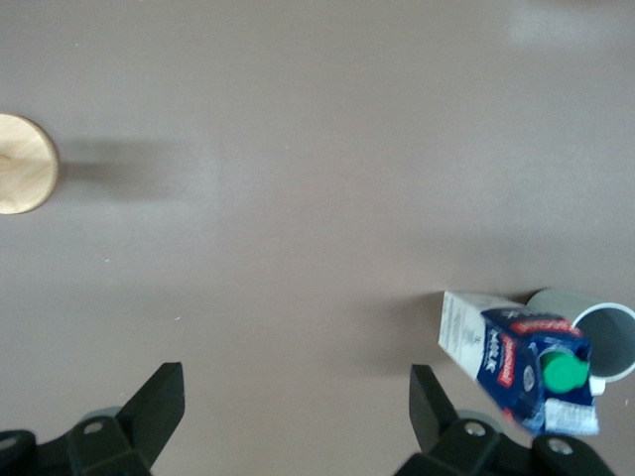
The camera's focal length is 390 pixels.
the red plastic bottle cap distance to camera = Not in this picture.
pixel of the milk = 515,356
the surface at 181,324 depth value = 50.3 centimetres.
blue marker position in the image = Not in frame.
